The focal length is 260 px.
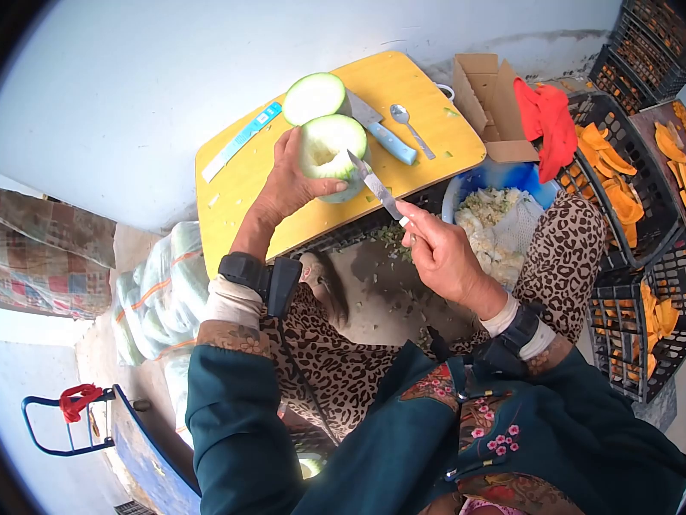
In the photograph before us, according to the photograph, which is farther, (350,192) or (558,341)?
(350,192)

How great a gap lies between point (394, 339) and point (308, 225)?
15.49 inches

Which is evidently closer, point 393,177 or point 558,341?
point 558,341

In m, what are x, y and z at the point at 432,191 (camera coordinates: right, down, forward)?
(0.207, -0.158, 0.583)

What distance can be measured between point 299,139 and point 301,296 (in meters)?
0.321

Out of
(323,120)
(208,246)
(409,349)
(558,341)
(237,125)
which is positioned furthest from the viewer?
(237,125)

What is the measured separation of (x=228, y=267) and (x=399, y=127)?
0.389 metres

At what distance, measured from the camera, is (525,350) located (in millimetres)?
244

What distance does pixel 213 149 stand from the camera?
0.570m

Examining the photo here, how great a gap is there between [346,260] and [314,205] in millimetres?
310

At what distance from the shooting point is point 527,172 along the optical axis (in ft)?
1.827

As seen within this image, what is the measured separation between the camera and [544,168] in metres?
0.444

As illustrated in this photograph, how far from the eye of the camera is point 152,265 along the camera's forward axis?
664 mm

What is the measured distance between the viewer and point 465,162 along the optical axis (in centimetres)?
40.6

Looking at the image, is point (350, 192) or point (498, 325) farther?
point (350, 192)

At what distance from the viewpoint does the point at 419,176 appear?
42.2cm

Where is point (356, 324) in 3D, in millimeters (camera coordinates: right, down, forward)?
(36, 182, 702)

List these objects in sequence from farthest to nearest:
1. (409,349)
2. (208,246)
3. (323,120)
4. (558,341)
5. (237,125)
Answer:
(237,125)
(208,246)
(409,349)
(323,120)
(558,341)

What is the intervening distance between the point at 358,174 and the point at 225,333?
259mm

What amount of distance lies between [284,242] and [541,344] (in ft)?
1.421

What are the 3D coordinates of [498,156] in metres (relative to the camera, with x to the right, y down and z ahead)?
(0.343, -0.230, 0.484)

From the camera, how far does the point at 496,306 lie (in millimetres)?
255

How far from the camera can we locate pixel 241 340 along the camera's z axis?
0.246 m
